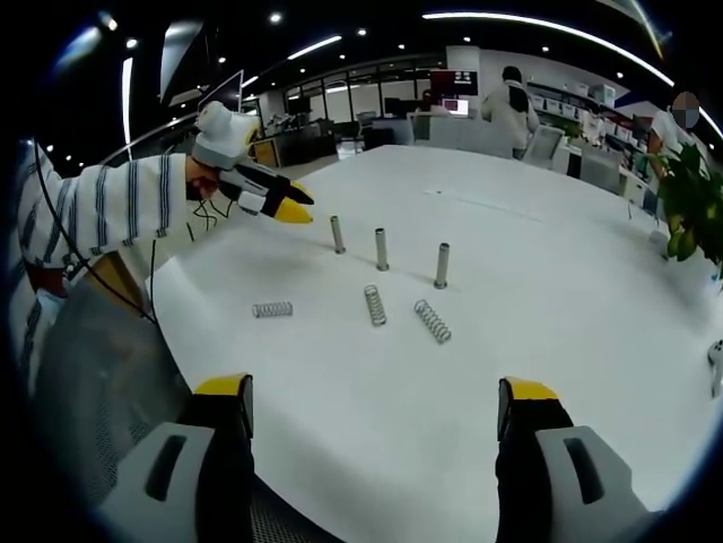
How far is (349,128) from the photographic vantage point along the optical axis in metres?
4.705

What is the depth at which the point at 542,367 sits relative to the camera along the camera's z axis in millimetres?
181

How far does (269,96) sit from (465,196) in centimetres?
652.2

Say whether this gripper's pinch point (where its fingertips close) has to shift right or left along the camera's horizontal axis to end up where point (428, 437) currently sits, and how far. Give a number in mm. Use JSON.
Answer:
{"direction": "right", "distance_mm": 41}

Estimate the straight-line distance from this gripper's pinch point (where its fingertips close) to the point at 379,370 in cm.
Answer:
8.8

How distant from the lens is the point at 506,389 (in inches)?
2.67

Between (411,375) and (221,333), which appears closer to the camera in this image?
(411,375)

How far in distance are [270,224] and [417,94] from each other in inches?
208.27

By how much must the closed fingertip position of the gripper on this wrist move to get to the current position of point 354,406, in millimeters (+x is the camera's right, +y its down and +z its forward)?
(-19, 49, 58)

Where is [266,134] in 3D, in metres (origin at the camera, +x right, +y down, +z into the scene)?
(-2.458, -3.338, 4.478)

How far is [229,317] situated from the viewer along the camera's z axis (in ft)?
0.911

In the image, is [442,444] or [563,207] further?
[563,207]

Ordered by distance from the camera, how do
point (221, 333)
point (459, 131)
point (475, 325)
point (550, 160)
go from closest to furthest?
point (475, 325) → point (221, 333) → point (459, 131) → point (550, 160)

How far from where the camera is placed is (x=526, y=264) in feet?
0.985

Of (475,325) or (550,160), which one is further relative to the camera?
(550,160)

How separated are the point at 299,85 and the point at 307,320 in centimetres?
662.8

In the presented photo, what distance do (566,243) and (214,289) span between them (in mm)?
622

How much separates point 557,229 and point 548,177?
1.591 feet

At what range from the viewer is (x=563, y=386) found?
15.8 cm

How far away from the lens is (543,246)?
33.1 centimetres

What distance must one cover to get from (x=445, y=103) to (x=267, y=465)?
378.9 cm

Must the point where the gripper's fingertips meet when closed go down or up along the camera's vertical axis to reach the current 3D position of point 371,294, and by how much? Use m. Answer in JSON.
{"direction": "up", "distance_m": 0.041}

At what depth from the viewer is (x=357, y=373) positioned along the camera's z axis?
0.209 m

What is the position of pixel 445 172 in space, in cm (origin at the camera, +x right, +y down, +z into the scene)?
(22.5, -31.6, 65.2)

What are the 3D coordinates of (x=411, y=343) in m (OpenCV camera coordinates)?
(0.040, 0.066, 0.229)

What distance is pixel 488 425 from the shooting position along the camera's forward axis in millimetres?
152

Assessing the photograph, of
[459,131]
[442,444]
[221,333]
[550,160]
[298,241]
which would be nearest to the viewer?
[442,444]
